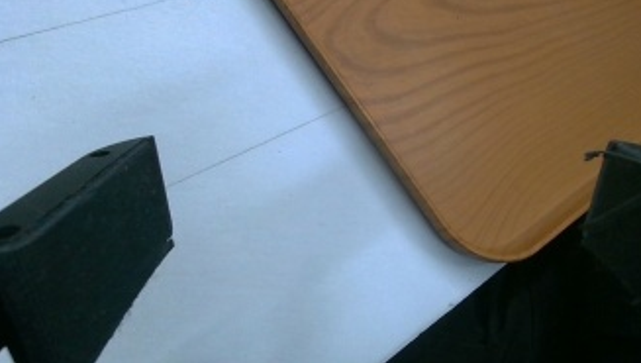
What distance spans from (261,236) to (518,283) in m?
0.16

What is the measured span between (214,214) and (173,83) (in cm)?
6.7

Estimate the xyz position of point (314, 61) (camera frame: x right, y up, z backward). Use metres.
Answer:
(-0.003, 0.062, -0.224)

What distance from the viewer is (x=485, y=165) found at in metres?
0.21

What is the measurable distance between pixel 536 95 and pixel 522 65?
21 millimetres

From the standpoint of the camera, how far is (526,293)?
0.803ft

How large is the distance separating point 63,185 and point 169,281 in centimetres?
10.1

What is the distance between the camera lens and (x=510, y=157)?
8.57 inches

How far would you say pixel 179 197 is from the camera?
178mm

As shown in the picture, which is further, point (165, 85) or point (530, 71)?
point (530, 71)

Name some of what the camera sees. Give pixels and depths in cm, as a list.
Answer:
- tray [522, 65]: 24.8 cm

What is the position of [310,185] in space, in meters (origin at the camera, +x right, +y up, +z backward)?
(-0.004, -0.002, -0.192)

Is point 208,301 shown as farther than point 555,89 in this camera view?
No

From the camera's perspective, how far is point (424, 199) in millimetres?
191

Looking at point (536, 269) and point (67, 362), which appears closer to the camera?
point (67, 362)

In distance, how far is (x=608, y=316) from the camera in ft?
0.70

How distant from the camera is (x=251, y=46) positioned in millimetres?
219

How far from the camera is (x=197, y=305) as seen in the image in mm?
162
